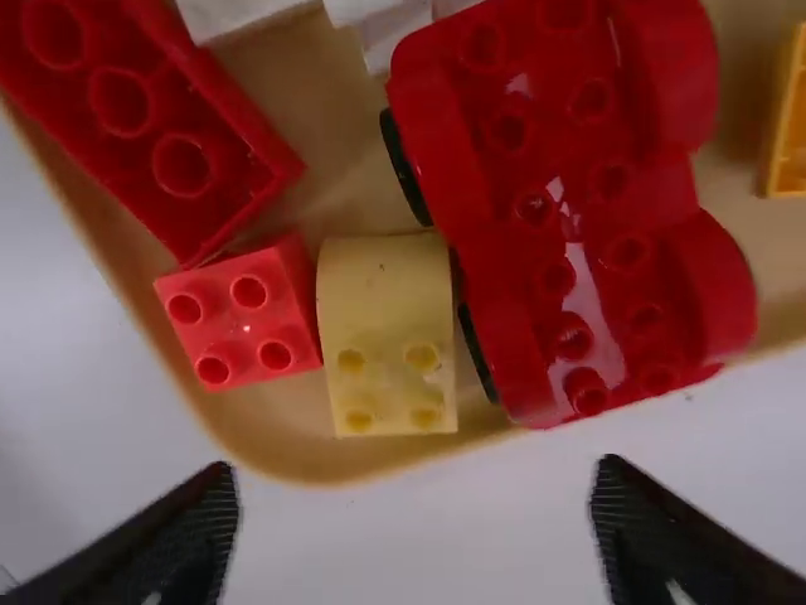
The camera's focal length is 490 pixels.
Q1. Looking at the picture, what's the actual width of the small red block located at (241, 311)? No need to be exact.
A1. Roughly 4 centimeters

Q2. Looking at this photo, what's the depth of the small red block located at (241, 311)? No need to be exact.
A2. Roughly 12 centimeters

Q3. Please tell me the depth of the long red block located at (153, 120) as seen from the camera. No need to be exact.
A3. Roughly 10 centimeters

